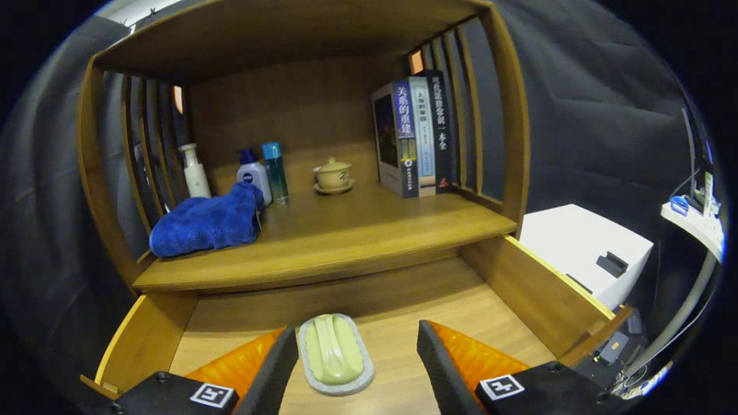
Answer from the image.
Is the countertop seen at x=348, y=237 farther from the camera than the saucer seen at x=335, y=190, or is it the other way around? the saucer
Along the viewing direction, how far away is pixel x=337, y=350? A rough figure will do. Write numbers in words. twenty-three centimetres
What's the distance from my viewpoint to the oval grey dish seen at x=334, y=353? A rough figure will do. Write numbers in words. twenty-three centimetres
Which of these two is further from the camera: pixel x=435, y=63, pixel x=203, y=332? pixel x=435, y=63
